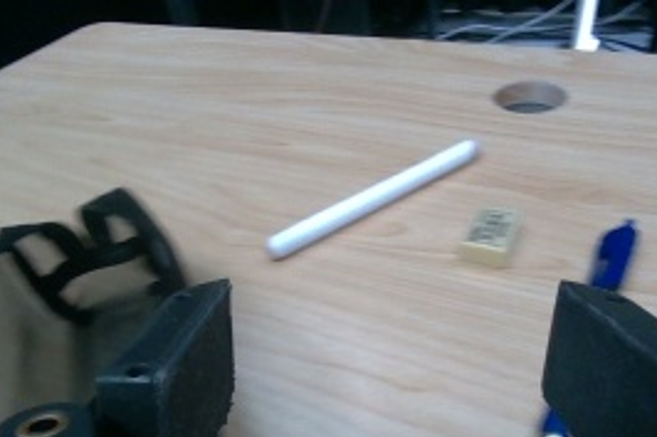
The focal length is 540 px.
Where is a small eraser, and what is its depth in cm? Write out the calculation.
Location: (485, 250)
Edges: (470, 230), (513, 241)
Size in pixels = √((513 - 470)² + (241 - 230)²) = 44 px
Real size ≈ 2.1 cm
Distance from the camera = focal length × real size / size in pixels = 540 × 2.1 / 44 = 25.8 cm
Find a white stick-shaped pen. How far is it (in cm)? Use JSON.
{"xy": [307, 230], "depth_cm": 28.9}
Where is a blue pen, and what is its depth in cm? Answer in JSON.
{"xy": [621, 238], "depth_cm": 25.2}
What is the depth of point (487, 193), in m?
0.306
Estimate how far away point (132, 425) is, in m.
0.069
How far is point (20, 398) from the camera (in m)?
0.241
